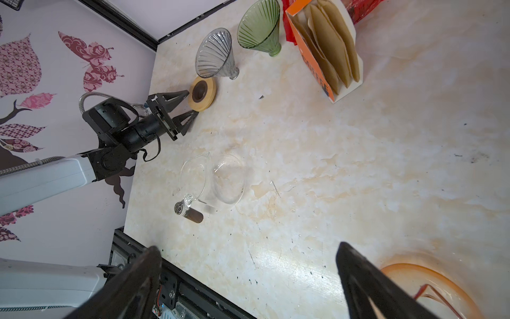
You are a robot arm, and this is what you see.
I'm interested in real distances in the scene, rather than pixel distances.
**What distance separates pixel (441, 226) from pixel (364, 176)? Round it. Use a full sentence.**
The estimated distance from pixel (364, 176) to pixel (441, 226) is 10 centimetres.

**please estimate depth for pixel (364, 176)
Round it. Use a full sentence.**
Pixel (364, 176) appears at a camera distance of 27 centimetres.

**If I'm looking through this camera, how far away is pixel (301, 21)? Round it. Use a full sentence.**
The distance from the camera to pixel (301, 21) is 26 centimetres.

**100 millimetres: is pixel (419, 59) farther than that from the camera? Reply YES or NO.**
YES.

